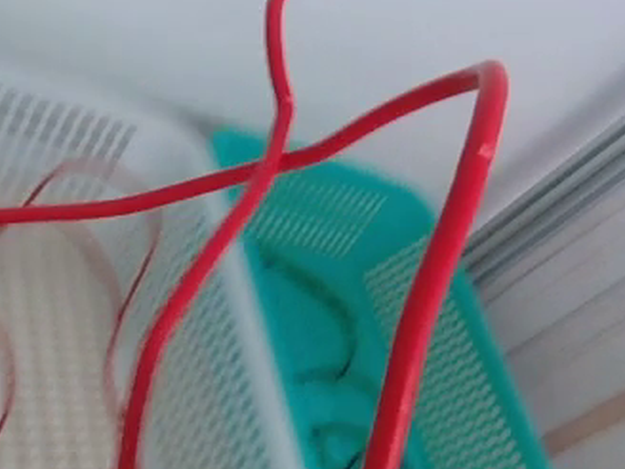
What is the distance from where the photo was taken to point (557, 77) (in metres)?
0.798

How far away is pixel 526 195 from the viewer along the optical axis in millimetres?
891

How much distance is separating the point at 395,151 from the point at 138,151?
354 millimetres

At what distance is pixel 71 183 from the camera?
0.543 metres

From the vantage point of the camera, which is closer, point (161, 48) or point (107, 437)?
point (107, 437)

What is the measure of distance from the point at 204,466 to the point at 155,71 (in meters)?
0.348

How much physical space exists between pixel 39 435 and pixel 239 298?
14.6 centimetres

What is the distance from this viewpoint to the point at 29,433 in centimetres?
44.2

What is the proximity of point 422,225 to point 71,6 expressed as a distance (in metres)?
0.359

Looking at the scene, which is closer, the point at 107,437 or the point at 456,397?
the point at 107,437

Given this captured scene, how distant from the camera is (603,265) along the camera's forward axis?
2.719 ft

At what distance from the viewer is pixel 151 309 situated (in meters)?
0.520

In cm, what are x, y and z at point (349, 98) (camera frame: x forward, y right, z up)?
(73.4, 3.7, 13.2)

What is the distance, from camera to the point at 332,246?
0.733 meters

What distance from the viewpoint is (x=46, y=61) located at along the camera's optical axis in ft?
2.010

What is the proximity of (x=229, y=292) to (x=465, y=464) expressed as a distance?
0.923 ft

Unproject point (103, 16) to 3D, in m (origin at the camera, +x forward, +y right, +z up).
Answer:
(0.589, -0.160, 0.167)

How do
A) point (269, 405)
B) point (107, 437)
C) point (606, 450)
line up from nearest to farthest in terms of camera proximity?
point (269, 405), point (107, 437), point (606, 450)

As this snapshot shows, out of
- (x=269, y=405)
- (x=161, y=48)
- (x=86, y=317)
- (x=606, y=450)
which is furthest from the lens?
(x=606, y=450)

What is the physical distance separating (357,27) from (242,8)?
0.351ft

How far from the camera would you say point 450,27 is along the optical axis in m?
0.690

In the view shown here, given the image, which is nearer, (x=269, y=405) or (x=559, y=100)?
(x=269, y=405)

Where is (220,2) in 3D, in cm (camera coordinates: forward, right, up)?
(60.4, -7.3, 18.3)
